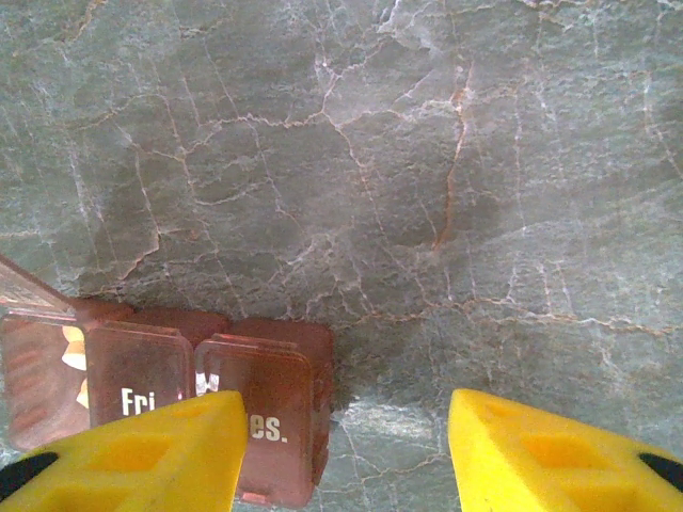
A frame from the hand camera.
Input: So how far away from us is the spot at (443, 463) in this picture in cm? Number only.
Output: 10.9
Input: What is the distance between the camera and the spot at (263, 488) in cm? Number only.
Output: 9.6
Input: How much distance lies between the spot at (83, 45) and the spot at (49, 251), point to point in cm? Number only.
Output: 6.0
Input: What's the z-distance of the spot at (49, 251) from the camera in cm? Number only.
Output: 12.5
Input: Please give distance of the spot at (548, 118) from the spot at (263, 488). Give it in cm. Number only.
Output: 10.6
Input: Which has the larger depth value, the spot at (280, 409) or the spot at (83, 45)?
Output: spot at (83, 45)
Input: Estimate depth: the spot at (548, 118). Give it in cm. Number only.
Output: 9.2
